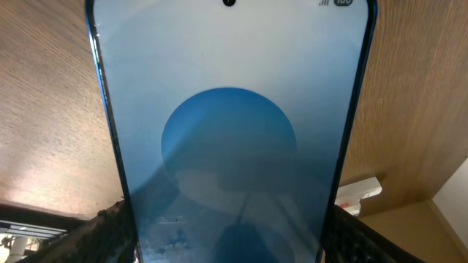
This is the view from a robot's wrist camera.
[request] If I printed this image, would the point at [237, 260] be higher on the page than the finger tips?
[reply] No.
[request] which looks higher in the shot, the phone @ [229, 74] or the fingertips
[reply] The phone @ [229, 74].
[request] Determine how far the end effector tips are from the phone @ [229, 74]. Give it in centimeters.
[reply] 5.7 centimeters.
